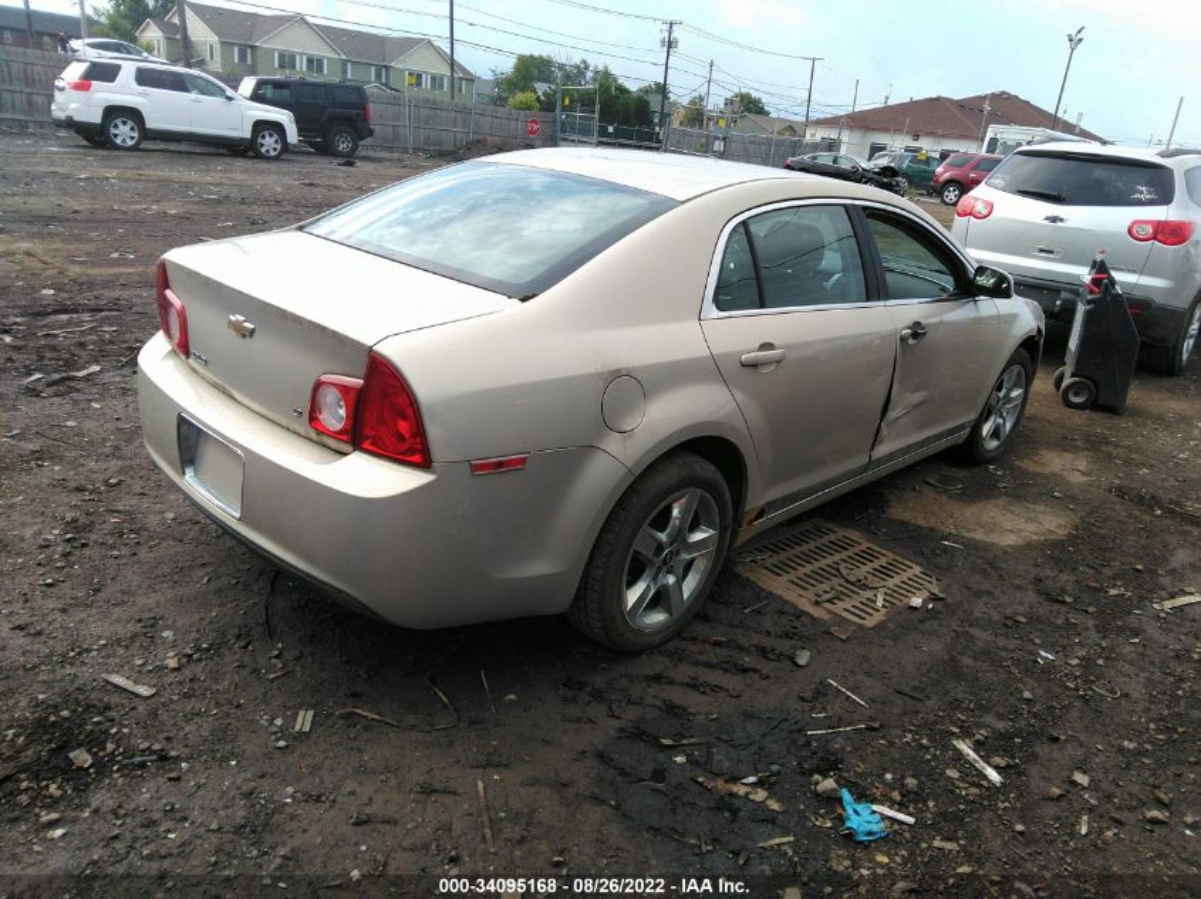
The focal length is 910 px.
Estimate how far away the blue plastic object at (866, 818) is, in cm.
259.6
